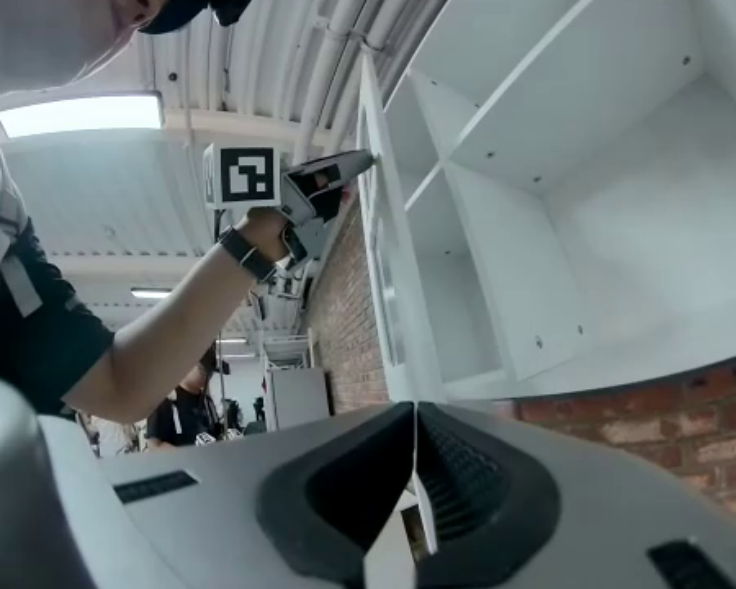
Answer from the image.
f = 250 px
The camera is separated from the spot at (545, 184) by 0.35m.
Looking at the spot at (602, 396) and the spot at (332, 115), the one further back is the spot at (332, 115).
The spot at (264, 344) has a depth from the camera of 2.97m.
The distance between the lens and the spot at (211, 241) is 2.59m.
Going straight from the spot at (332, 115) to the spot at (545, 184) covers 1.56m.
